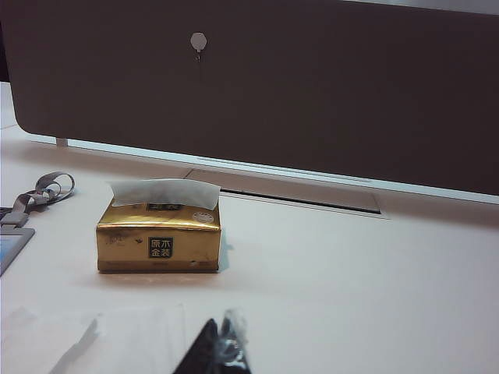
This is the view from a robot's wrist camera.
The sideways correction needed to align the end effector with the tissue box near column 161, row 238 is 3.9 inches left.
The tissue box lies ahead of the gripper tips, along the gripper axis, by 9.6 inches.
